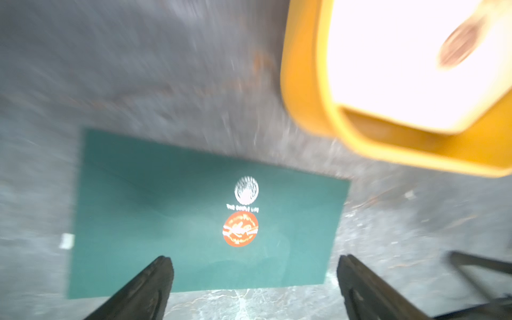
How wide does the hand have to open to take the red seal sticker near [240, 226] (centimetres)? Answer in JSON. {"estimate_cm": 3.1}
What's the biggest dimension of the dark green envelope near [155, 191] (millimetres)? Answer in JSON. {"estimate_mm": 220}
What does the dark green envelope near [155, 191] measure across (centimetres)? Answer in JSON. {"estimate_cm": 11.0}
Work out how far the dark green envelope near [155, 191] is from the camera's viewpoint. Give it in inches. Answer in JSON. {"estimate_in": 5.1}
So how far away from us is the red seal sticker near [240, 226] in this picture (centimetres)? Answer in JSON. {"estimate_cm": 15.5}
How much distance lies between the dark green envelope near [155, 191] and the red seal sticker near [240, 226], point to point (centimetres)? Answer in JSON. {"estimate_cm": 7.2}
